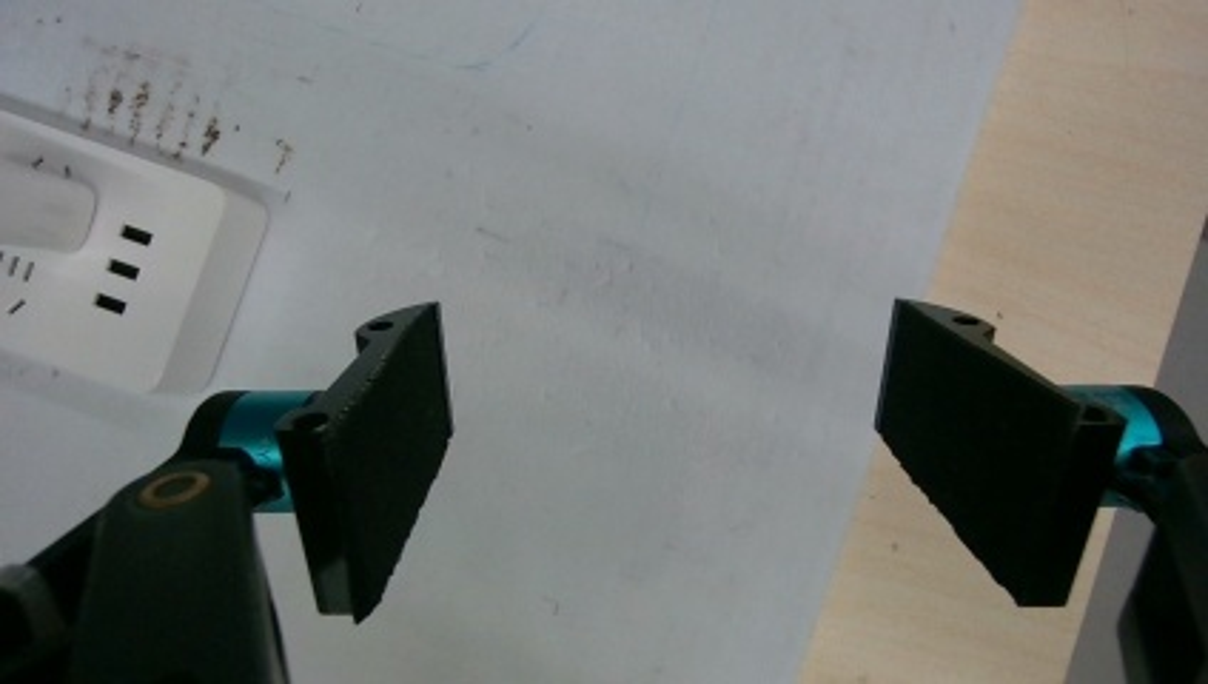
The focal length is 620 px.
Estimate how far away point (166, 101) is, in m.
0.27
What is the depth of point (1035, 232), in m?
0.26
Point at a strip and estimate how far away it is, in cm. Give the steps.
Position in the image: (98, 269)
Edge pixels: (68, 369), (138, 155)
Span in the image = √((138 - 68)² + (369 - 155)²) = 225 px
Physical span ≈ 8.6 cm
Distance = focal length · physical span / span in the image = 620 · 8.6 / 225 = 23.7 cm
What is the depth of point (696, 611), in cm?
25.3
